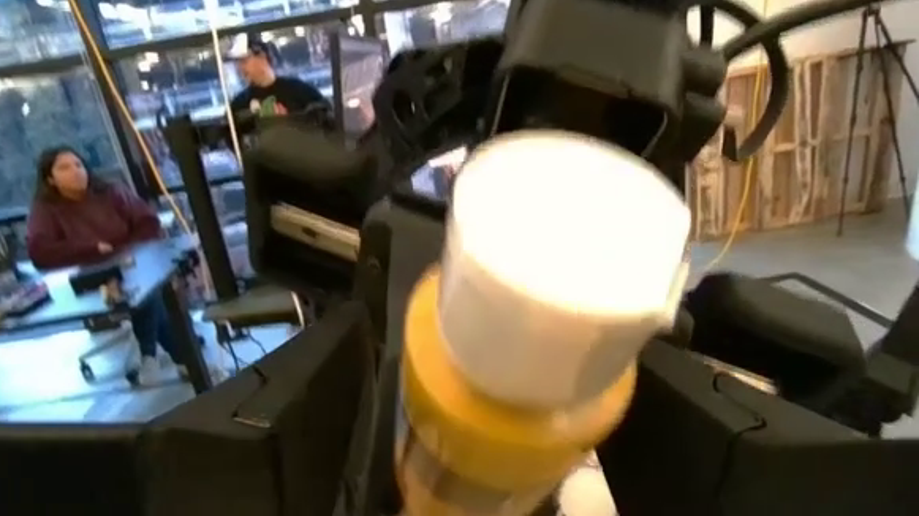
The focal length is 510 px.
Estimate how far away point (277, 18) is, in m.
3.09
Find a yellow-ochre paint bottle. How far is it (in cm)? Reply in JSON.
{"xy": [544, 301], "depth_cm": 4.7}
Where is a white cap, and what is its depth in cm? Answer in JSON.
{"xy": [565, 247], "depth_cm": 5.0}
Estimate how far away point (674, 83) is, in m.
0.13
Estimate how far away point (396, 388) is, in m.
0.12
